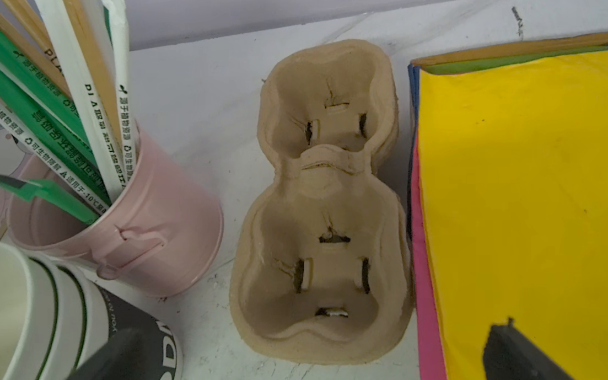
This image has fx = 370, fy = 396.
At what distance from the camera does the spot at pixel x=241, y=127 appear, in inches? 14.6 in
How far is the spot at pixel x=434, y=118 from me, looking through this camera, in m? 0.254 m
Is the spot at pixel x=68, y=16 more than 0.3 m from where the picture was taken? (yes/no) no
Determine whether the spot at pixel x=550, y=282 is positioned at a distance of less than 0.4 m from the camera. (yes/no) yes
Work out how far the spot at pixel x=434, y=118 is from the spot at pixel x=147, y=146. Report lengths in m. 0.194 m
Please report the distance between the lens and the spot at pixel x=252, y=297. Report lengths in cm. 23.6 cm
